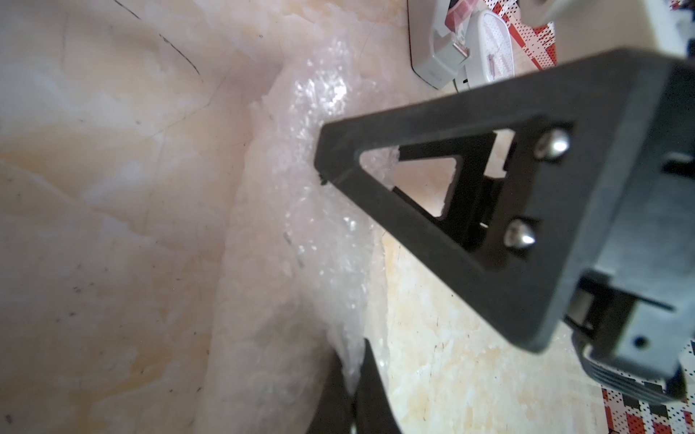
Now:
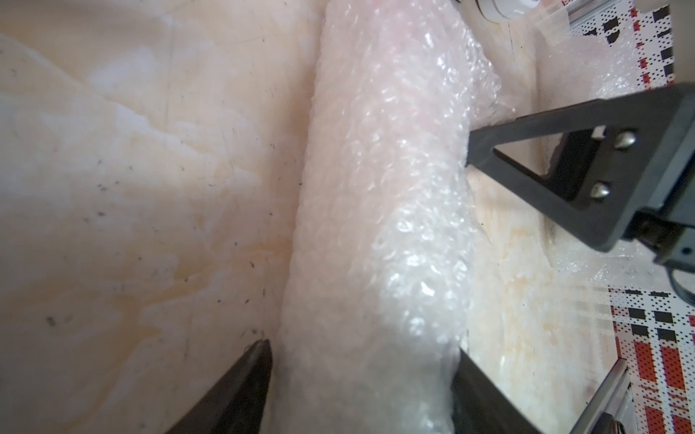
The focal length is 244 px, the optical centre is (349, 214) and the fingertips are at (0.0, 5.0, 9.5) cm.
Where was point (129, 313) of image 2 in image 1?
[82, 407]
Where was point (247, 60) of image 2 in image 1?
[226, 164]
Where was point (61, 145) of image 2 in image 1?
[48, 254]
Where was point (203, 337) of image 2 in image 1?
[150, 427]
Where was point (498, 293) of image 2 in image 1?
[467, 367]
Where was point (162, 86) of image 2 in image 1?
[145, 194]
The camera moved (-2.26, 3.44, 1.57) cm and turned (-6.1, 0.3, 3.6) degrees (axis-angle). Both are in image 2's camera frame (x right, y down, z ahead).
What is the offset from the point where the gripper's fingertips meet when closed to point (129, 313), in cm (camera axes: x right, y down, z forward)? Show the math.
Match in image 1: (82, 407)
Lens distortion: small, but non-square pixels can throw off triangulation
Depth ~ 8.8 cm
Right of the camera ~ -7.9 cm
Down from the camera ~ 3.3 cm
From the fingertips = (right, down, depth) - fingertips = (-7.9, 3.3, 8.8) - (0.0, 5.0, 9.5) = (-7.9, -1.7, -0.7) cm
Between the fingers? no
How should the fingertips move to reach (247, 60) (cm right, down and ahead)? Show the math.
Match in image 1: (226, 164)
Lens distortion: small
Without the rotation = (226, 164) rotated by (6.1, -0.3, -3.6) degrees = (217, 144)
Shift in y = 144 - 60 = 84 px
Pixels from centre = 144 - 214 = -70 px
Depth = (focal length * move down - pixels from centre * move ahead) / shift = (244 * 3.44 - (-70) * 1.57) / 84 = (839.36 - (-109.9)) / 84 = 949.26 / 84 = 11.3 cm
Right of the camera ~ -4.7 cm
Down from the camera ~ -6.7 cm
From the fingertips = (right, down, depth) - fingertips = (-4.7, -6.7, 11.3) - (0.0, 5.0, 9.5) = (-4.7, -11.7, 1.8) cm
Between the fingers? no
